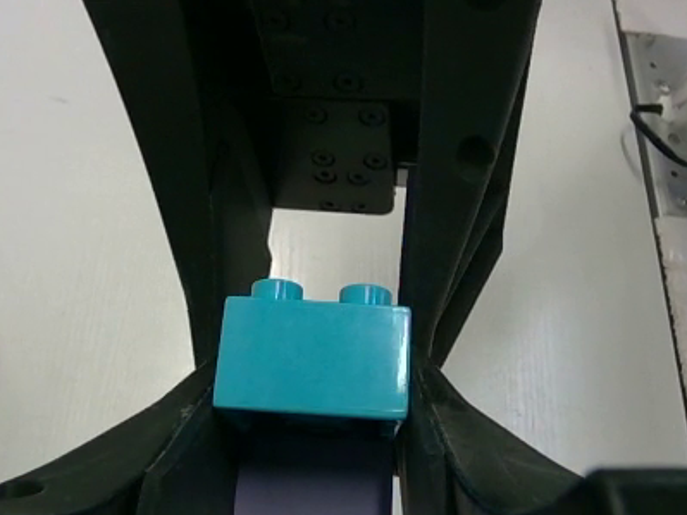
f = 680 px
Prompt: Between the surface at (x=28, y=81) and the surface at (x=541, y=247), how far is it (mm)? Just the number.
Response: 418

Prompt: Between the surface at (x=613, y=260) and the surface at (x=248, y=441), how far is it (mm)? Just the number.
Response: 461

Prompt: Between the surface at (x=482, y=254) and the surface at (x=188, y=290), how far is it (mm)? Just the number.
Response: 84

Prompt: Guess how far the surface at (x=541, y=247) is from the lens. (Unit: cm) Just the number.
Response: 52.3

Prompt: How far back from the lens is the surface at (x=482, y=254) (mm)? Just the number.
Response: 193

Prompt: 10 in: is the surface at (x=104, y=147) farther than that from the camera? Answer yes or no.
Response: Yes.

